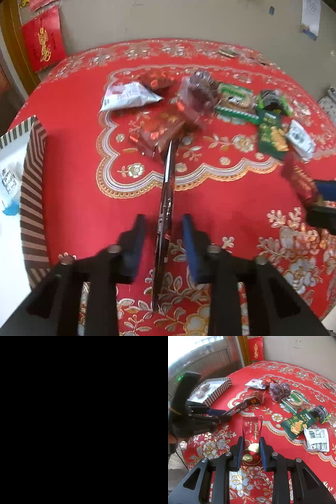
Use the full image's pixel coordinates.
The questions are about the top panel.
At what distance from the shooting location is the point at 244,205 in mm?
136

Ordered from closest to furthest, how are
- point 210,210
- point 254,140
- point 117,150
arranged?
point 210,210
point 117,150
point 254,140

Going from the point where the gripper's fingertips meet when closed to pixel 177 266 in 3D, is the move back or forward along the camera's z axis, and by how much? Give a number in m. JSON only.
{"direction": "back", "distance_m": 0.022}

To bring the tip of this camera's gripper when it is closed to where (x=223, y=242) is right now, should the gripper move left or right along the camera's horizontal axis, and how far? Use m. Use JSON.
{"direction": "right", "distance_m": 0.052}

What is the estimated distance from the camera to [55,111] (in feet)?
0.668

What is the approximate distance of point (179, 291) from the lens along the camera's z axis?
95 mm

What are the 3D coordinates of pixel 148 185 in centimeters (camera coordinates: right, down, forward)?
(-1.7, 1.6, 14.2)

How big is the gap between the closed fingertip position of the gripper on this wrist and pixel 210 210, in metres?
0.043

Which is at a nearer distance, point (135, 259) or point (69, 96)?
point (135, 259)

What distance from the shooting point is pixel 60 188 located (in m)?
0.135

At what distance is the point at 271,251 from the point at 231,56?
49.3 centimetres

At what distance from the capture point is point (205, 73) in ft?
0.631

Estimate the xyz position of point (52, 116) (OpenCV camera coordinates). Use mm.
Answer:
(-185, -87, 196)

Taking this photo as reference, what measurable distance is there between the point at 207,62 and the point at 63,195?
391 millimetres

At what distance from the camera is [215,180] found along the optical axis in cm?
14.8

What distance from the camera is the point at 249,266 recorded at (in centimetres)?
6.2

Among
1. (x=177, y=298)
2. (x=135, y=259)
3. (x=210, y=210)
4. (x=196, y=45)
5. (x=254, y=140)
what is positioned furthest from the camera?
(x=196, y=45)

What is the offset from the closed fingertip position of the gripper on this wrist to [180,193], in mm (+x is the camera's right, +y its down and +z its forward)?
(16, -20, 12)

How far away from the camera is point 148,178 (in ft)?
0.478

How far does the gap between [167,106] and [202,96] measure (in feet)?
0.165

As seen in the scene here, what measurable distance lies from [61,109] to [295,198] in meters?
0.358

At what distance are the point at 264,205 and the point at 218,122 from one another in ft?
0.379

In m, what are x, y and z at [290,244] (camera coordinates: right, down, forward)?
(0.129, 0.076, 0.113)

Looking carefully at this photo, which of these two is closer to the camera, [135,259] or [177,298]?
[135,259]

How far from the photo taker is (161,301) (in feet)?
0.295

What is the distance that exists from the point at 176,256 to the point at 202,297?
0.043 meters

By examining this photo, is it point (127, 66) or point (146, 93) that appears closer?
point (146, 93)
